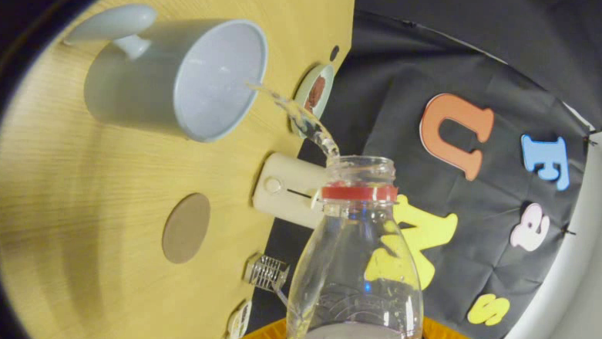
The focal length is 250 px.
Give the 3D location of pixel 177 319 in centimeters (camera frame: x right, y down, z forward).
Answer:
(-21.2, 24.4, 29.4)

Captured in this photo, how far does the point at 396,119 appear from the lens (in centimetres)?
78.2

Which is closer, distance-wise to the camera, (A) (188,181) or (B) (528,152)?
(A) (188,181)

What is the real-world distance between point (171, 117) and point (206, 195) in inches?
10.01

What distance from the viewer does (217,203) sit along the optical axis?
0.370 m

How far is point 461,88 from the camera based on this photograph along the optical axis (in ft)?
2.516

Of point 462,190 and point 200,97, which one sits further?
point 462,190

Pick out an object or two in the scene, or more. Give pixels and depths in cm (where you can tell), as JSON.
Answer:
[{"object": "pale mug", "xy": [178, 79], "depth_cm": 8.6}, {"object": "clear plastic bottle", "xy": [354, 300]}, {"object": "wooden table", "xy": [85, 238]}, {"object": "round brown coaster", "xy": [186, 227], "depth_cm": 29.4}, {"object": "small dish", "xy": [314, 91]}]

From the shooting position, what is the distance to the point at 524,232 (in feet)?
2.452

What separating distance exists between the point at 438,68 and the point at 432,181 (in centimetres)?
48.9

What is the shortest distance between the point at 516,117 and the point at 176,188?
1155 mm

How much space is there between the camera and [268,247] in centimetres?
80.4

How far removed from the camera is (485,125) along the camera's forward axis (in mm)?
766

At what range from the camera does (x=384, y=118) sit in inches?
30.84

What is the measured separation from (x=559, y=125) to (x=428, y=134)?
0.775m

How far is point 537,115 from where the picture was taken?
72.5cm

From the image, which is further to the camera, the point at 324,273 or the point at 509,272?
the point at 509,272

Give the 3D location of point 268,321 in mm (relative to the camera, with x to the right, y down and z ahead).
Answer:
(-162, 662, 819)
